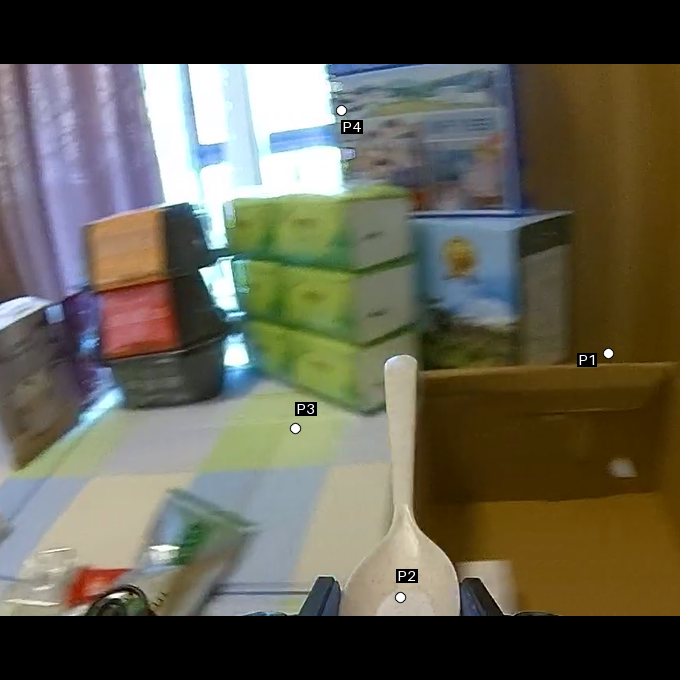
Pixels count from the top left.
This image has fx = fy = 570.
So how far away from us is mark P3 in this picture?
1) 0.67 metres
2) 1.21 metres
1)
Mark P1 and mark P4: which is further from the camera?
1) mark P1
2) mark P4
1)
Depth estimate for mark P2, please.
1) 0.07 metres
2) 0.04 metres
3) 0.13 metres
3)
